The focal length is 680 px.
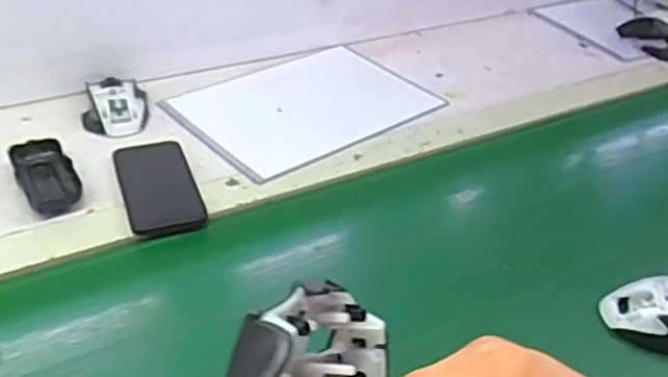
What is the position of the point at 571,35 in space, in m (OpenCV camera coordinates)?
(0.368, -0.236, 1.054)

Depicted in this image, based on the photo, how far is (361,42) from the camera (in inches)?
39.44

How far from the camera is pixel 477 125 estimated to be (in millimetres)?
845

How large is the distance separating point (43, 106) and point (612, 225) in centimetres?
85.6

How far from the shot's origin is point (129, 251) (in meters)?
0.638

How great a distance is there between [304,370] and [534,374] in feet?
0.294

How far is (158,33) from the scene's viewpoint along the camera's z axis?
831 mm

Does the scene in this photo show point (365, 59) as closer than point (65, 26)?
No

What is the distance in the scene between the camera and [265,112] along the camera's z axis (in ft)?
2.762

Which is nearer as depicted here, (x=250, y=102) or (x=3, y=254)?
(x=3, y=254)

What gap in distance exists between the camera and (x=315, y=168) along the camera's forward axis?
0.745 meters

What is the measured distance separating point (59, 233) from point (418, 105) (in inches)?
17.91

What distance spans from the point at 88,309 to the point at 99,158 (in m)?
0.178

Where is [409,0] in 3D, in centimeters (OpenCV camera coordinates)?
(11.3, -28.1, 101.9)

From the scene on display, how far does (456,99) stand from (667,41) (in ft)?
1.163

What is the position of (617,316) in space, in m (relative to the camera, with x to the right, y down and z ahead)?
(0.252, 0.113, 0.604)

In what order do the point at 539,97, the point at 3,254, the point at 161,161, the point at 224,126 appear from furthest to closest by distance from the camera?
the point at 539,97 > the point at 224,126 > the point at 161,161 > the point at 3,254

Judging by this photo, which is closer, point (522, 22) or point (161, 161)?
point (161, 161)

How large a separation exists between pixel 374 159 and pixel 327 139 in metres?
0.069

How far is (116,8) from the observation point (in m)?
0.793

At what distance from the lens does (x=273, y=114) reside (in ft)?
2.770

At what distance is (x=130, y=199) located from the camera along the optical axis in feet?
2.207

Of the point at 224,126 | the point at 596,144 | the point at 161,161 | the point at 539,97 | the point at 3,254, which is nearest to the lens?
the point at 3,254
